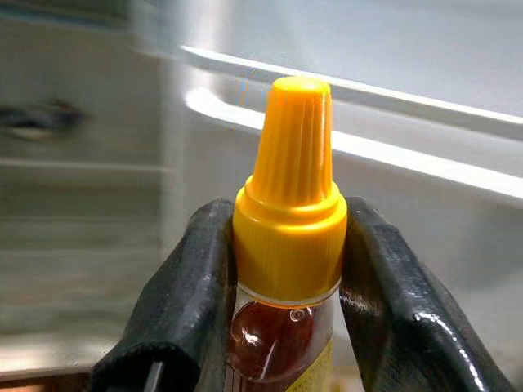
> how long is the yellow cap actually, not in the image
Answer in a sentence.
I'd put the yellow cap at 5.0 cm.
> Please work out how wide the yellow cap is. Tell me briefly.
Maybe 2.2 cm.
